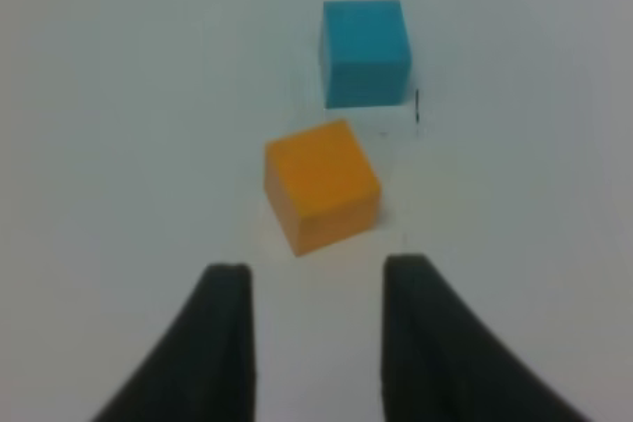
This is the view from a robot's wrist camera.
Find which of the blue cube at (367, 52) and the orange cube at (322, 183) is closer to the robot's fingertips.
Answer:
the orange cube
